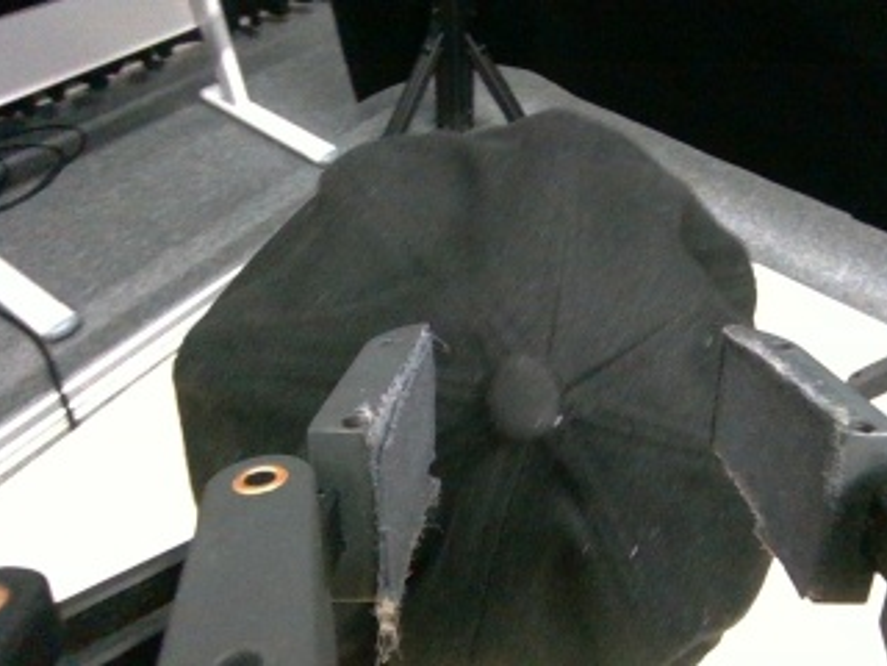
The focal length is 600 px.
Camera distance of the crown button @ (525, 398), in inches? About 5.3 inches.
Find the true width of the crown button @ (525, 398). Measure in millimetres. About 15 millimetres.
